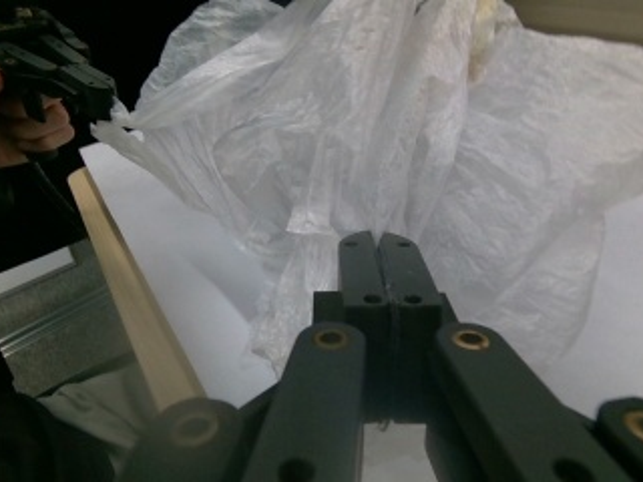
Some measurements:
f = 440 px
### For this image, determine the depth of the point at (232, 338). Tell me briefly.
The camera is 27.5cm from the point at (232, 338).

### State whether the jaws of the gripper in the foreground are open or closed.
The jaws are closed together.

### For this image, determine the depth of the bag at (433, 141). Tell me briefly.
About 14.6cm.

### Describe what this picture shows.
A black gripper reaches over a white surface toward a crumpled, translucent plastic bag, while a hand and another black gripper are visible at the upper left.

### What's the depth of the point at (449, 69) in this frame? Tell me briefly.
14.8cm.

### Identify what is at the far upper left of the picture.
It is a black gripper-like device with a person's hand on it.

